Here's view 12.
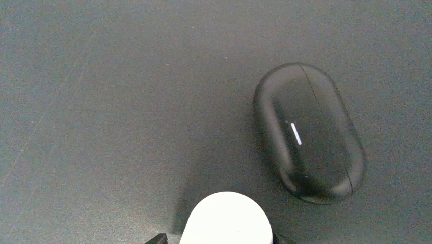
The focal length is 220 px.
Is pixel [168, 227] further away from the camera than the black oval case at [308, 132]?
Yes
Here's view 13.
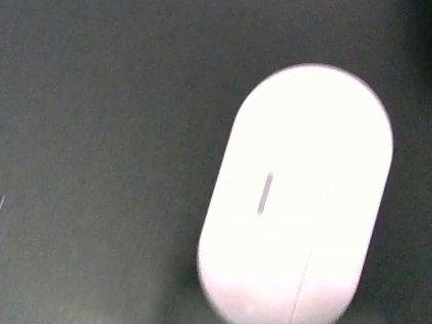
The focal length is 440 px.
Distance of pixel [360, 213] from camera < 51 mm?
No
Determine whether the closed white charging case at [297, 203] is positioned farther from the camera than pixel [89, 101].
No
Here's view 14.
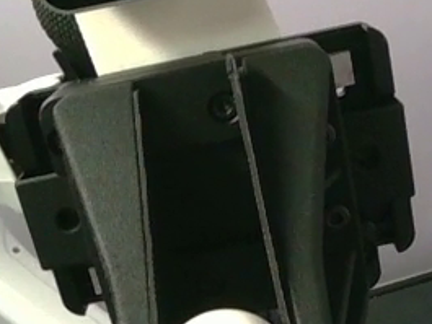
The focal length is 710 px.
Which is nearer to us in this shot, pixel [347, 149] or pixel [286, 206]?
Pixel [286, 206]
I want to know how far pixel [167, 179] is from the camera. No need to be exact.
Approximately 175 mm
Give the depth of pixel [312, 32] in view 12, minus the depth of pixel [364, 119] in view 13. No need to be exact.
20 mm
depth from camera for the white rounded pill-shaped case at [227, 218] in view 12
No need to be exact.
Approximately 95 mm
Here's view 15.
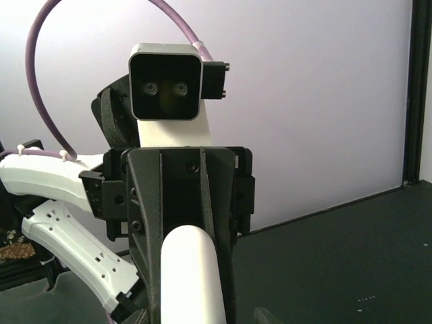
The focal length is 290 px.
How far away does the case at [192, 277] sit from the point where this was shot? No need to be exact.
Approximately 110 mm
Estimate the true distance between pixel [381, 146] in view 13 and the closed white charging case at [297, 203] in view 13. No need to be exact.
Approximately 24 mm
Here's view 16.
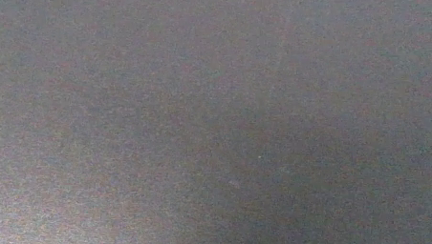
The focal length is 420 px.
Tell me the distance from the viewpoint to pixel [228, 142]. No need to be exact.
Approximately 135 mm
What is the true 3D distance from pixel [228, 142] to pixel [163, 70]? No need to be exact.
Approximately 33 mm
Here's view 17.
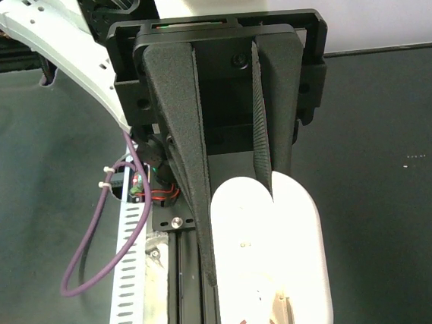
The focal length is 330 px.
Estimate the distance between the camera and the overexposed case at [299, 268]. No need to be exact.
Approximately 108 mm
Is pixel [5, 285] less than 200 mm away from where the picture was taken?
No
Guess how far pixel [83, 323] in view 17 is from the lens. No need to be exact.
Approximately 413 mm
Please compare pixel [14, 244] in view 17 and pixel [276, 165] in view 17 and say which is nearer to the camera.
Pixel [276, 165] in view 17
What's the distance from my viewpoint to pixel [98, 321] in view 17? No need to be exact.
Approximately 411 mm
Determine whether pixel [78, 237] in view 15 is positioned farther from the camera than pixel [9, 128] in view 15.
No
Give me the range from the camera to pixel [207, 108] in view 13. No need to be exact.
Approximately 126 mm
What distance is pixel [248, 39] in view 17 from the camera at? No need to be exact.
Approximately 137 mm
